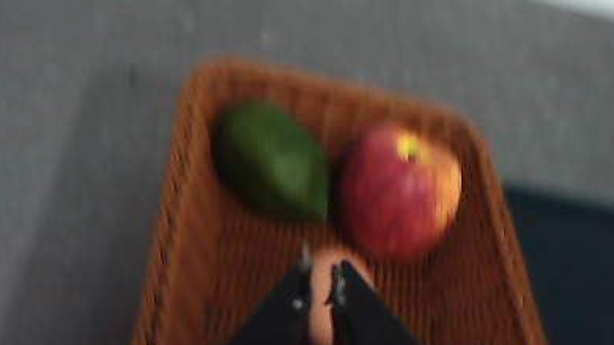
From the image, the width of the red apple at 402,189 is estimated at 0.068 meters.
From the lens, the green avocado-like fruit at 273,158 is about 0.399 meters away.
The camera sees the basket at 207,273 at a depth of 0.379 meters.
